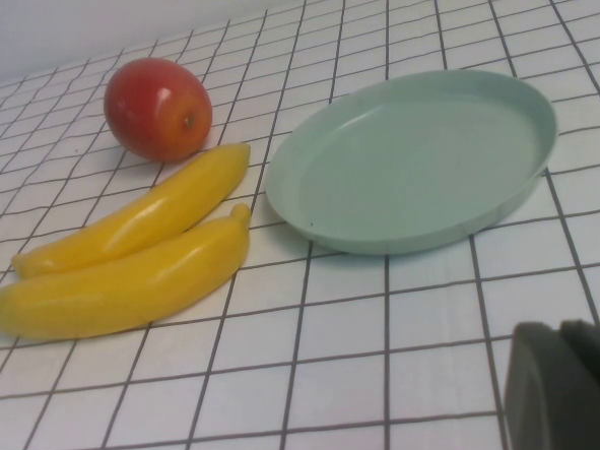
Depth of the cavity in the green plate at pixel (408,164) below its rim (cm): 1.5
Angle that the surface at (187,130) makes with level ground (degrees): 81
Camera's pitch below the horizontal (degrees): 36
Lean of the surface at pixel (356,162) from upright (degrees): 89
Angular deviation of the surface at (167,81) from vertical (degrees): 42
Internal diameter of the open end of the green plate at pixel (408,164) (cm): 17.5
